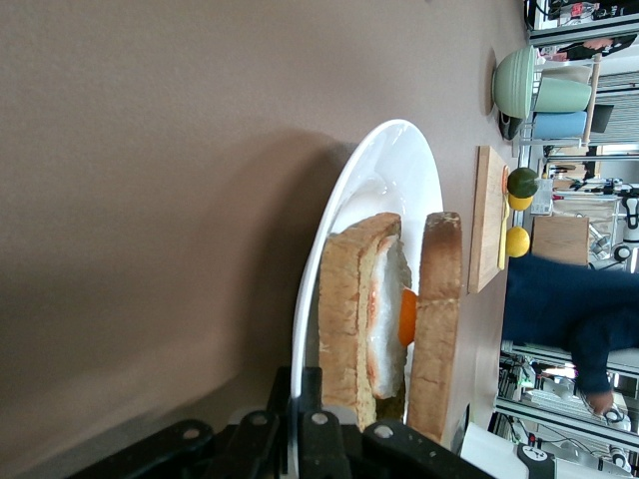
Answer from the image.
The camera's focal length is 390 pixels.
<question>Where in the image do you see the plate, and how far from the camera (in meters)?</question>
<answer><388, 169>, 0.230 m</answer>
